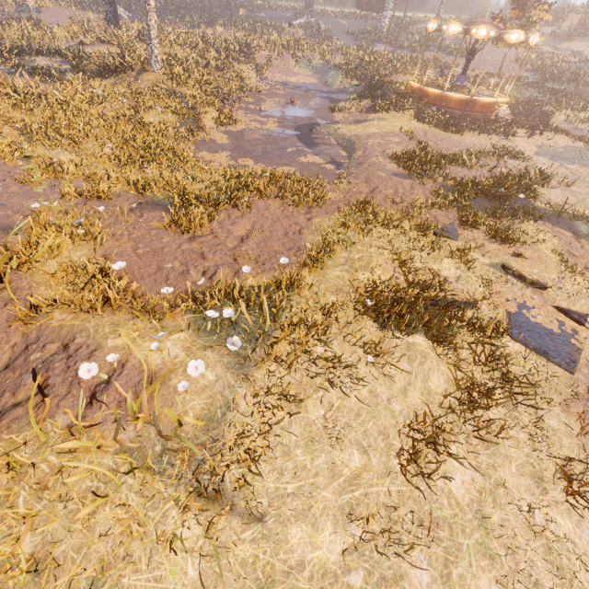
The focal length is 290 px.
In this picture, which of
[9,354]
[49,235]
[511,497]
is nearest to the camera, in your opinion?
[511,497]

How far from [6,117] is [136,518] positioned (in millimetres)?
16874

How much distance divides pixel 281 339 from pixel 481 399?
11.9 feet

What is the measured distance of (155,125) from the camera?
1466 cm

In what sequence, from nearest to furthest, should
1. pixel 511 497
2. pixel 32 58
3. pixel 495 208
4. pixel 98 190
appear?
pixel 511 497, pixel 98 190, pixel 495 208, pixel 32 58

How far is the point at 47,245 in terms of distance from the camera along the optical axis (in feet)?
19.5

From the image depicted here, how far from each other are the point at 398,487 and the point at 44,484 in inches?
171

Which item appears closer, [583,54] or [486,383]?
[486,383]

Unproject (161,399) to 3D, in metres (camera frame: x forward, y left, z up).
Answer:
(4.33, 1.95, -1.55)

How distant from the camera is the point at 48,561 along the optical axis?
322 centimetres

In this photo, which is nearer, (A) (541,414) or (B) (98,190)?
(A) (541,414)

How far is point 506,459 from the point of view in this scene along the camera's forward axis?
188 inches

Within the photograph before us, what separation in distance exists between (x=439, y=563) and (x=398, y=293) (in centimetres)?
465

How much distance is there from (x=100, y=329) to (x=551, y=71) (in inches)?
2014

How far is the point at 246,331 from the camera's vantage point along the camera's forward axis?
17.6ft

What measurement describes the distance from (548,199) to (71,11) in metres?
64.2

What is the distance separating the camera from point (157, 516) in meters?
3.30

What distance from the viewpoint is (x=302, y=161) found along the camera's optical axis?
1404 centimetres

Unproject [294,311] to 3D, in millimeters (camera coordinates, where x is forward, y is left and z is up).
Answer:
(5352, -8, -309)

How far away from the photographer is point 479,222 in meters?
9.58

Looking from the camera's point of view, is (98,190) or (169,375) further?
(98,190)

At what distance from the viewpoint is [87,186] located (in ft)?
30.5

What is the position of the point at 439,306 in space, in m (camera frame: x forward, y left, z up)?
(6.78, -3.34, -0.26)
